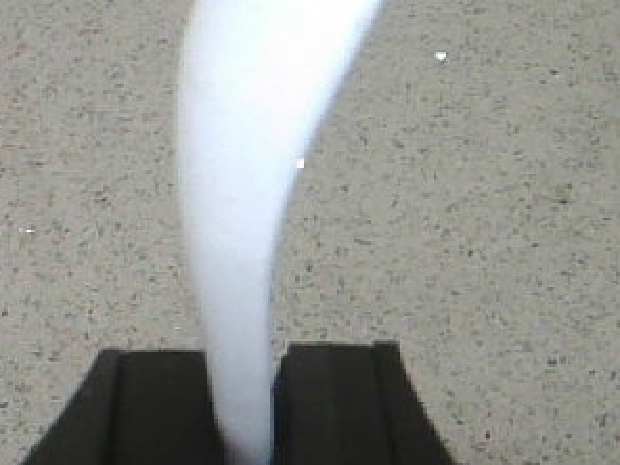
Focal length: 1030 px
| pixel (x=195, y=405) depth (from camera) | 101 millimetres |
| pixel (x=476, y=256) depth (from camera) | 417 millimetres |
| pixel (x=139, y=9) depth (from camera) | 475 millimetres |
